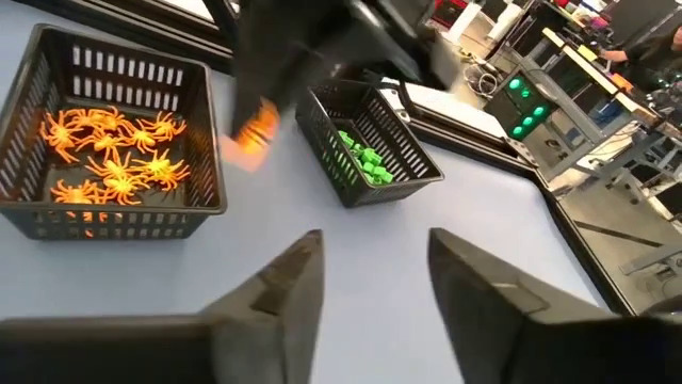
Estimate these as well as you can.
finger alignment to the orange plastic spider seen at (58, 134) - Left by 19.6 cm, up by 1.0 cm
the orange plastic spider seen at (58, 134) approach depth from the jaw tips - 12.7 cm
